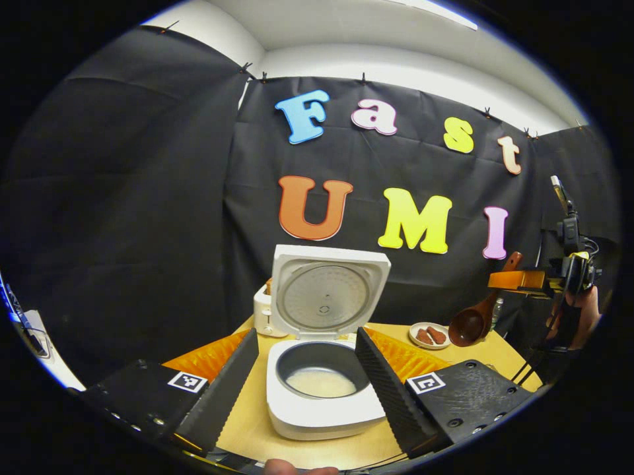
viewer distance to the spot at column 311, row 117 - 85 cm.
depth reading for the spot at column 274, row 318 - 41 cm.
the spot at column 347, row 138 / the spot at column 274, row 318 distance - 86 cm.
